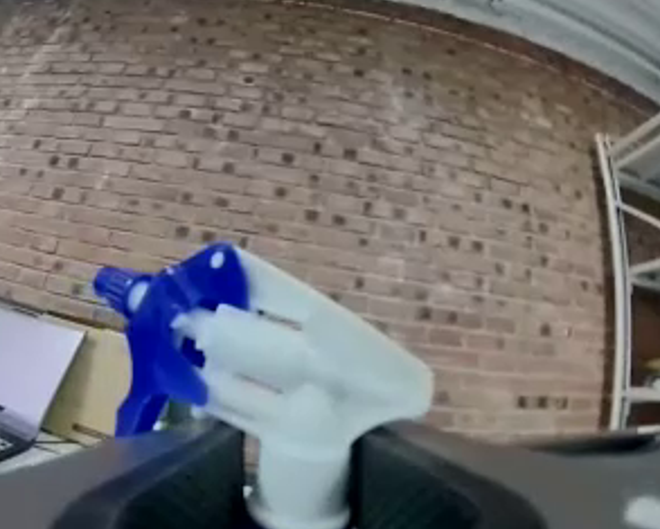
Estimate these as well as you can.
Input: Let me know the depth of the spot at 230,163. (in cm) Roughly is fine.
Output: Approx. 97 centimetres
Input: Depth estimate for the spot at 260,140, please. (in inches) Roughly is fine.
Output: Approx. 39 inches
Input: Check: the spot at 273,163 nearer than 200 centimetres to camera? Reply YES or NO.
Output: YES
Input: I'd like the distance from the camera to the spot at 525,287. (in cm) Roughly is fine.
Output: Approx. 105 centimetres
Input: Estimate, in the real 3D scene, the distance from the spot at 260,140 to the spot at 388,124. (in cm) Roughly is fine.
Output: Approx. 43 centimetres
